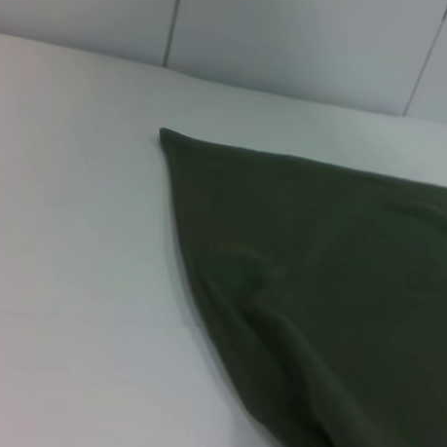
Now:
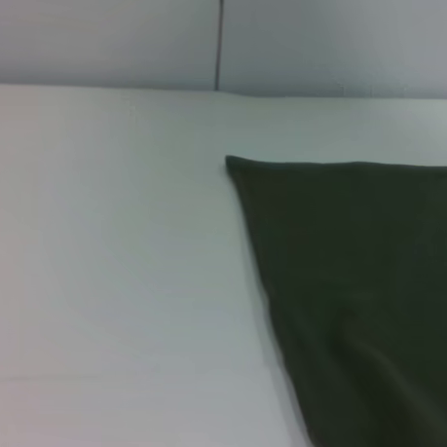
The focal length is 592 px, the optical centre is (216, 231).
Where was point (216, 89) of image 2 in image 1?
[164, 65]
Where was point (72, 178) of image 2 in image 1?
out of view
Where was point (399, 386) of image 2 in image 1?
[294, 361]
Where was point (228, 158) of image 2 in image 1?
[162, 130]
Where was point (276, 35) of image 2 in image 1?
[230, 22]
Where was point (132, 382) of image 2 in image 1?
[20, 325]
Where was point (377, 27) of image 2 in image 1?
[329, 33]
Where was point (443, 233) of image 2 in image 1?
[361, 231]
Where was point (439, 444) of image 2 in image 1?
[324, 419]
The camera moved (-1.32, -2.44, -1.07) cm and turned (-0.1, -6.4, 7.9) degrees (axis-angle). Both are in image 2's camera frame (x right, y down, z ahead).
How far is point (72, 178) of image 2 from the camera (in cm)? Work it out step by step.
In image 1: out of view, so can't triangulate
Depth: about 57.0 cm
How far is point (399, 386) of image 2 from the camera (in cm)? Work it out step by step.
In image 1: (294, 361)
Lens distortion: small
Corrected for the turn = (294, 361) rotated by (0.1, 6.4, -7.9) degrees = (380, 346)
Shift in y = 346 - 386 = -40 px
Pixels from centre = 346 - 231 = 115 px
Depth = (focal length * move down - pixels from centre * move ahead) / shift = (592 * (-2.44) - 115 * (-1.07)) / (-40) = (-1444.48 - (-123.05)) / (-40) = -1321.43 / (-40) = 33.0 cm
